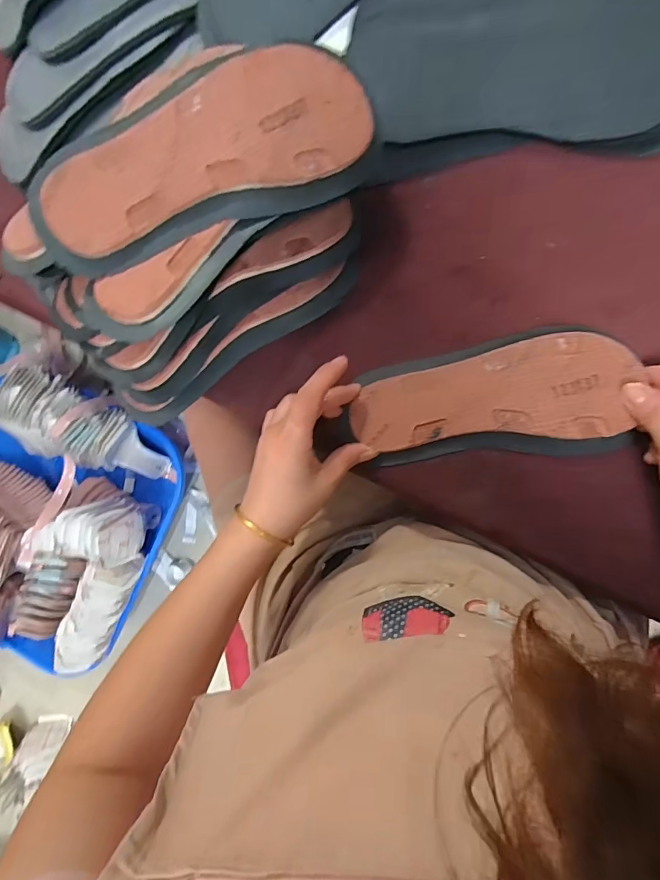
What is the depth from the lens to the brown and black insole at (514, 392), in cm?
37.6
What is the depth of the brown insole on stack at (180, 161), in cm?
31.9
